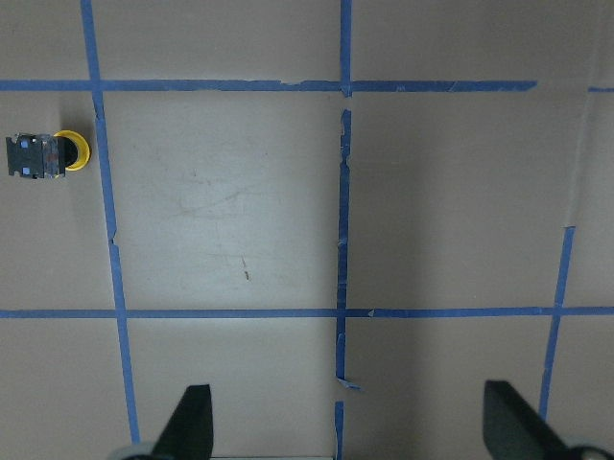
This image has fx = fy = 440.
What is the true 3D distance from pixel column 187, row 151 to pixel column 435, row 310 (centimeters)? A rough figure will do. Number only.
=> 31
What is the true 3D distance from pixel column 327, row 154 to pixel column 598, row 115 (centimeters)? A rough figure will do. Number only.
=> 27
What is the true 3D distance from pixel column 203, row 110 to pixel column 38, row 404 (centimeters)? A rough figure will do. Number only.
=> 39
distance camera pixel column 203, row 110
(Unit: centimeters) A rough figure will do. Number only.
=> 43
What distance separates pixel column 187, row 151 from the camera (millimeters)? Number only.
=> 443
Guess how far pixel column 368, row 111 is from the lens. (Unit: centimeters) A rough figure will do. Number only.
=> 44
